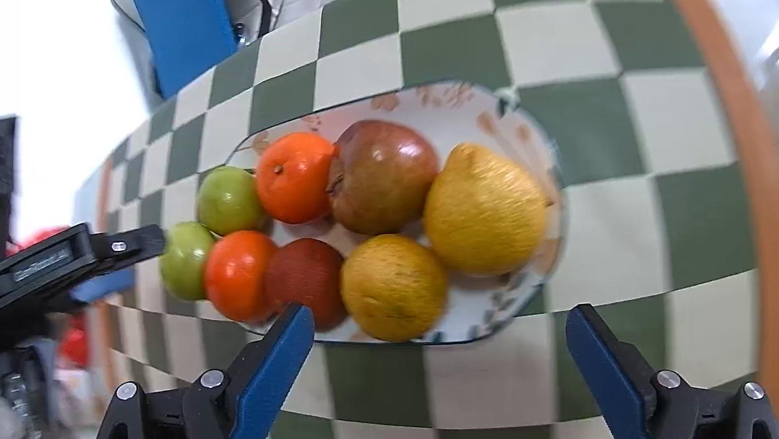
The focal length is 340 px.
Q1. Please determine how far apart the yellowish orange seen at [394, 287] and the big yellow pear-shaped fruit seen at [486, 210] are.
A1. ~0.054 m.

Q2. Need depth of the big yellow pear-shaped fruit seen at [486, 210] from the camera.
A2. ~0.146 m.

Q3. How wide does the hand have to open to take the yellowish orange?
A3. ~0.053 m.

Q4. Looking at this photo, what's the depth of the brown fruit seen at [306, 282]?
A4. ~0.176 m.

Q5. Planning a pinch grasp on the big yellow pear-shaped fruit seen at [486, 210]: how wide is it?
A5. ~0.058 m.

